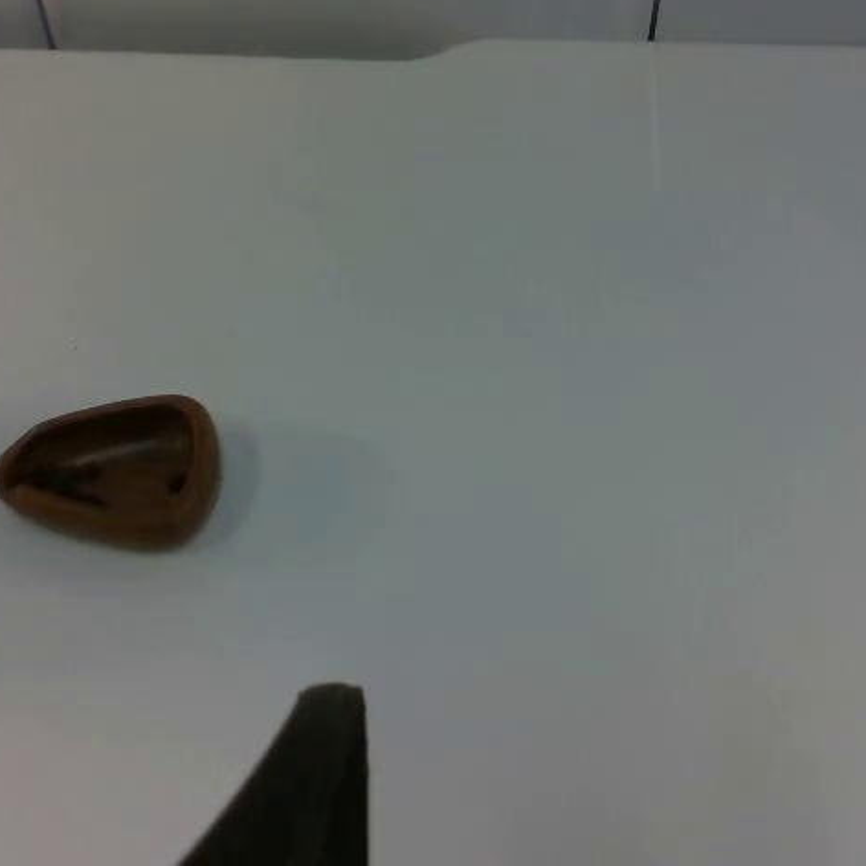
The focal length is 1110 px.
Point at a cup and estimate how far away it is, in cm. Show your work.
Location: (112, 470)
Endpoints: (1, 499), (220, 462)
Apparent span = sqrt((220 - 1)**2 + (499 - 462)**2) = 222 px
Real span ~ 9.0 cm
Depth = focal length * real span / apparent span = 1110 * 9.0 / 222 = 45.0 cm
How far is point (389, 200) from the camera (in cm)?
61.9
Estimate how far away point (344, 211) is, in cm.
61.4
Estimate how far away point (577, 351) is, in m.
0.540
